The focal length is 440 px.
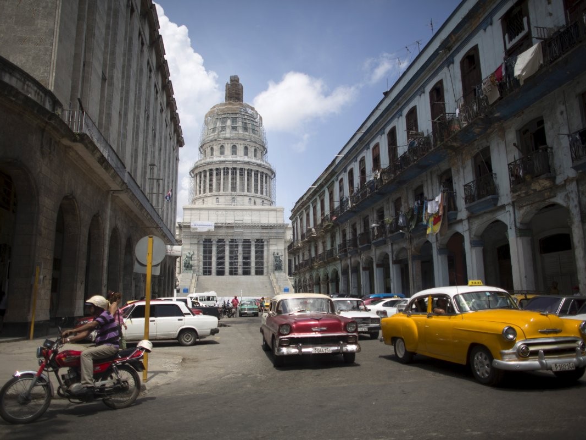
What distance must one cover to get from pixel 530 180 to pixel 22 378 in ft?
51.2

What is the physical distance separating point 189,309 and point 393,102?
17800mm

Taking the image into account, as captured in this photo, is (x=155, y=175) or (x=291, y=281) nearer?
(x=155, y=175)

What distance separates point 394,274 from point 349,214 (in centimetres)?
717

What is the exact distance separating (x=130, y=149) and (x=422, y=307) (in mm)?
20751

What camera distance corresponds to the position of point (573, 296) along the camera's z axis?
10169 mm

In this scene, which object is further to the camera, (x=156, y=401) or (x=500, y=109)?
(x=500, y=109)

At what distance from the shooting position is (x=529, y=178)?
1544 cm

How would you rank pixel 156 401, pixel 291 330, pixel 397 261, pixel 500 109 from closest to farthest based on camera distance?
pixel 156 401 → pixel 291 330 → pixel 500 109 → pixel 397 261

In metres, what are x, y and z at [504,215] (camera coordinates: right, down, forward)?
(8.13, -0.16, 17.00)

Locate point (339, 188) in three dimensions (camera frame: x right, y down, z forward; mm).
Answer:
(3828, -2570, 36678)

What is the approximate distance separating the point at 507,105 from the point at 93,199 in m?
16.9

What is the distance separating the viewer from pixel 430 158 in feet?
69.2

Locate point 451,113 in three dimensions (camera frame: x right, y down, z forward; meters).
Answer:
(6.90, -4.62, 19.24)

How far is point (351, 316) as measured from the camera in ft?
47.8

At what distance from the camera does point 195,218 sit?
79.2m

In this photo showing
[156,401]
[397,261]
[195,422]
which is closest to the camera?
[195,422]

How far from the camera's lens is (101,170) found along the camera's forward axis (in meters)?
17.8

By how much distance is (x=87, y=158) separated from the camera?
1633cm

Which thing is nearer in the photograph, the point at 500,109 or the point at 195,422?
the point at 195,422

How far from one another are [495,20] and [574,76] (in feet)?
17.5

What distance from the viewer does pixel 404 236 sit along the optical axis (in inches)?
965

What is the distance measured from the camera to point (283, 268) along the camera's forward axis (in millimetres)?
77179
